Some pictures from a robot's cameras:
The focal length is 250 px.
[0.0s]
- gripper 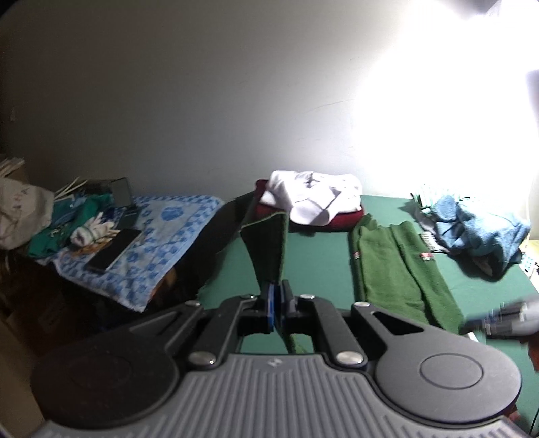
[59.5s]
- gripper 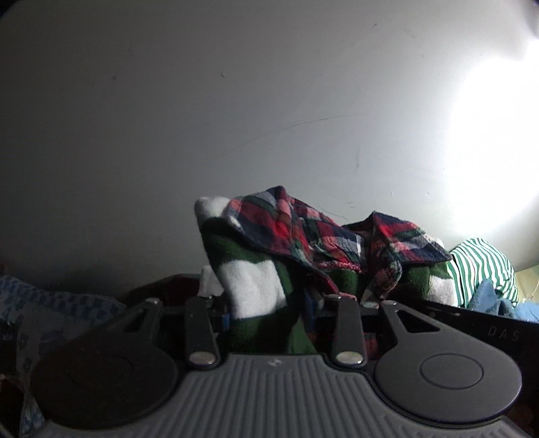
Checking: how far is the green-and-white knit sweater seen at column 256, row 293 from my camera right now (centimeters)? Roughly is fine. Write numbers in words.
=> eleven centimetres
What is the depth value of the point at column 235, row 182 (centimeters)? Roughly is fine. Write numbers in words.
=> thirty-five centimetres
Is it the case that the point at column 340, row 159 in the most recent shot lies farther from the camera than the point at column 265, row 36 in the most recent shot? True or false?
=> true
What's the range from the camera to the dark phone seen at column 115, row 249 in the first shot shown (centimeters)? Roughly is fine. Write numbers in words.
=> fifty-three centimetres
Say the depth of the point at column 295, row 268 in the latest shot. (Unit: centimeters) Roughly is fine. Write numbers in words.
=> thirteen centimetres
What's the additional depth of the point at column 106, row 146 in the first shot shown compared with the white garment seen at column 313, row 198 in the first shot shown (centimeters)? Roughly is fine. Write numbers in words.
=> eighteen centimetres
